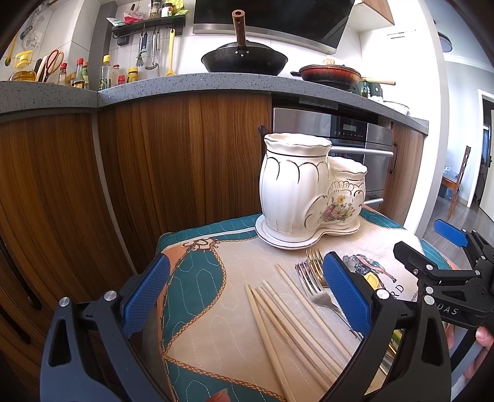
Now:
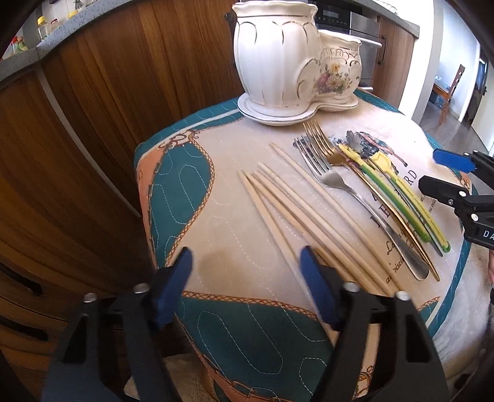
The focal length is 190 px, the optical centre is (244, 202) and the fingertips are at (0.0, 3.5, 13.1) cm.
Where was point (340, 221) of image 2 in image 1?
[321, 333]
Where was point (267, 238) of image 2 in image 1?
[258, 340]
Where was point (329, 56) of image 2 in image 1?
[336, 189]
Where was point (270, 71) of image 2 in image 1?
[285, 205]
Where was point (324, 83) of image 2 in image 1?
[330, 213]
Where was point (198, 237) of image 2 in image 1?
[203, 328]
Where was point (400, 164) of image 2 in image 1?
[389, 280]
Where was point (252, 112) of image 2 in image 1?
[266, 234]
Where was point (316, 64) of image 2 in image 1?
[324, 199]
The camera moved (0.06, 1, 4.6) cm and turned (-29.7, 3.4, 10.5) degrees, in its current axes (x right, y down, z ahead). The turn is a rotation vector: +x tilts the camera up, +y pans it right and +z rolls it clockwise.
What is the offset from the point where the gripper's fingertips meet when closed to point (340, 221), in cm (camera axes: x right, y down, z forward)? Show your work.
Same point in image 1: (321, 333)
Lens distortion: too large to triangulate
Depth by eye ≈ 14.2 cm
Right of the camera ≈ 7.9 cm
Down from the camera ≈ 1.5 cm
From the fingertips = (right, down, depth) - fingertips = (7.9, 1.5, 14.2) - (0.0, 3.5, 13.1) = (7.9, -2.0, 1.1) cm
Between the fingers? no
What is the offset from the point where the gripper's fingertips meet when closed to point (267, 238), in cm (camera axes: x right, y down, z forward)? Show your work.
Same point in image 1: (258, 340)
Lens distortion: too large to triangulate
Depth by eye ≈ 14.1 cm
Right of the camera = (x - centre x) × depth / focal length = (267 - 244) × 14.1 / 190 = 1.7 cm
Down from the camera = (y - centre y) × depth / focal length = (238 - 202) × 14.1 / 190 = 2.7 cm
From the fingertips = (right, down, depth) - fingertips = (1.7, 2.7, 14.1) - (0.0, 3.5, 13.1) = (1.7, -0.8, 1.0) cm
Between the fingers? maybe
